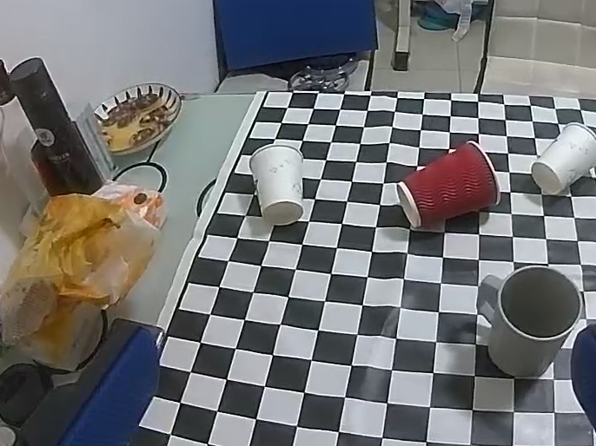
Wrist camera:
Q: Working right-to-left across the frame, which of the dark bottle located at (61, 144) and the red ribbed paper cup located at (456, 183) gets handled last, the dark bottle located at (61, 144) or the red ribbed paper cup located at (456, 183)?
A: the dark bottle
Q: If the camera pans right, does the dark bottle located at (61, 144) leave the frame earlier or later than whatever is at the centre right now?
A: earlier
